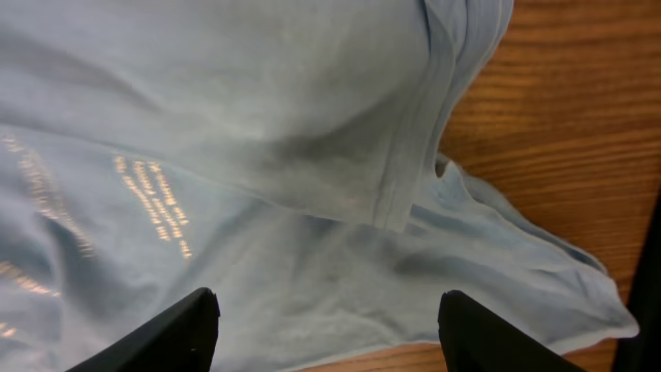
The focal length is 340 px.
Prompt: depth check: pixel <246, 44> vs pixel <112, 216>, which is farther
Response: Pixel <112, 216>.

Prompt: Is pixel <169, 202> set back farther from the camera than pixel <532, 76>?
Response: Yes.

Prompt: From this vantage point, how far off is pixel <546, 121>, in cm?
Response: 17.6 centimeters.

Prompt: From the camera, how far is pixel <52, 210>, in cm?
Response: 20.1 centimeters.

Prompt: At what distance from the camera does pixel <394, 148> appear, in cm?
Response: 18.3 centimeters.

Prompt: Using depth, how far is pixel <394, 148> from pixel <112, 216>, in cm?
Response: 17.2 centimeters.

